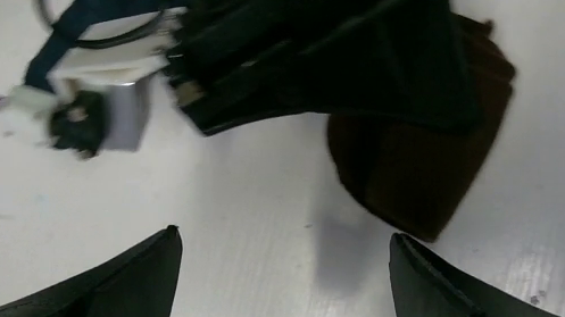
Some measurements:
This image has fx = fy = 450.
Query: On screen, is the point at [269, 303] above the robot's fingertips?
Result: no
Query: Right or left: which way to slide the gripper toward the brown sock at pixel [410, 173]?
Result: right
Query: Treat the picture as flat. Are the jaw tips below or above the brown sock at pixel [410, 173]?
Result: below
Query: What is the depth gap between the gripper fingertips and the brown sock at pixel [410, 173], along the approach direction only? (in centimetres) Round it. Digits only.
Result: 6
